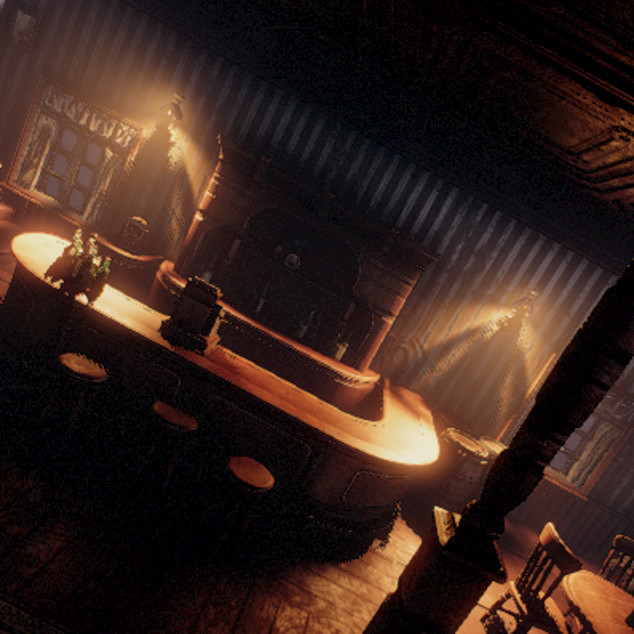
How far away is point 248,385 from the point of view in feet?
15.5

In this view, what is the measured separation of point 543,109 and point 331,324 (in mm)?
4415

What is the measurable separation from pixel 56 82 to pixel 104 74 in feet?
2.15

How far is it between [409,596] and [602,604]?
3190 mm

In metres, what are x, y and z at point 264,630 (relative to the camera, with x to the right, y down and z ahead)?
(-0.36, 2.20, 3.46)

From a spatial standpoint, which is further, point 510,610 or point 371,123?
point 371,123

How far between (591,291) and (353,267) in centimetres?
327

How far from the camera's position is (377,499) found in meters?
4.98

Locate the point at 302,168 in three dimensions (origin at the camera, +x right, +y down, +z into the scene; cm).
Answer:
(-16, -199, 715)

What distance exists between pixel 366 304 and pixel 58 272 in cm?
384

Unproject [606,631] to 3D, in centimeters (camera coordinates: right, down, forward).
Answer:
(242, 263, 395)

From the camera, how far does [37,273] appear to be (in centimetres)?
481

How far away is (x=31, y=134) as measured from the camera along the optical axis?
298 inches

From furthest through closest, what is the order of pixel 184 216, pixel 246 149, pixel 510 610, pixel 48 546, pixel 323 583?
pixel 184 216
pixel 246 149
pixel 510 610
pixel 323 583
pixel 48 546

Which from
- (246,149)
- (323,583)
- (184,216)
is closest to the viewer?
(323,583)

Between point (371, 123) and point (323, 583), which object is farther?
point (371, 123)

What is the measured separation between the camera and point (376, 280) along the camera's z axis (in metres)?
6.83

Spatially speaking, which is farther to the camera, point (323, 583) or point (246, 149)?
point (246, 149)

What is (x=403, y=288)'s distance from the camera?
6786 mm

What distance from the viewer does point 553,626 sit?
4191 millimetres

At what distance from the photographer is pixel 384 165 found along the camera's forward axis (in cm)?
699

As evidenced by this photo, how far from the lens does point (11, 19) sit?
7.40 meters

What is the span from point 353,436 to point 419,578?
239cm
